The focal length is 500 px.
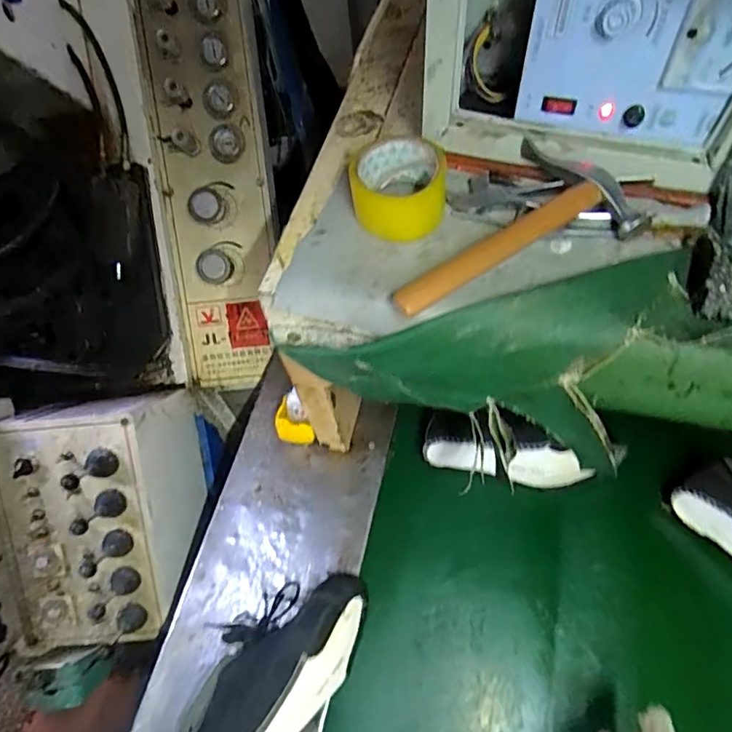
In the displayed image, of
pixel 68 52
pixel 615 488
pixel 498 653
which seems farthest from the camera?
pixel 68 52

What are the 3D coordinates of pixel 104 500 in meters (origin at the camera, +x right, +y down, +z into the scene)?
(-0.370, 0.193, 0.707)

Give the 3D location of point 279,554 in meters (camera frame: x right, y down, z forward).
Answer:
(-0.119, 0.260, 0.678)

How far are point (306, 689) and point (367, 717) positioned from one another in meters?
0.133

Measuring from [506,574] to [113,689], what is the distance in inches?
43.04

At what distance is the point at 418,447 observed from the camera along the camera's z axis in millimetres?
749

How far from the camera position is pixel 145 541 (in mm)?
728

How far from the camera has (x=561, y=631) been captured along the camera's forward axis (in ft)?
2.058

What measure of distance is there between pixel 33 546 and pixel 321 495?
42.2 cm

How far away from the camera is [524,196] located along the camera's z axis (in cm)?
49.2

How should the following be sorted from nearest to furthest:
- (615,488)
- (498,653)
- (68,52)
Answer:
(498,653)
(615,488)
(68,52)

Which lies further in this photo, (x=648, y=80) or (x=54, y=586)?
(x=54, y=586)

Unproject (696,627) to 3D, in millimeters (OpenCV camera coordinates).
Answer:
(453, 359, 658)

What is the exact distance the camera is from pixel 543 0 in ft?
1.458

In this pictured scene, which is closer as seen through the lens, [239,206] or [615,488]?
[615,488]

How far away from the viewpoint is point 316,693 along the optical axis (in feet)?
1.761

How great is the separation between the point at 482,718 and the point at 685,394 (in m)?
0.466

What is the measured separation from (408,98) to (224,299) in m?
0.466

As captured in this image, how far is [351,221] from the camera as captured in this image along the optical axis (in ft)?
1.662

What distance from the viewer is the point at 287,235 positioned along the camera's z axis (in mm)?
504

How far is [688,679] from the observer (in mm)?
632

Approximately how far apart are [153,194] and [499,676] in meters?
0.897

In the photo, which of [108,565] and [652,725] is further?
[108,565]
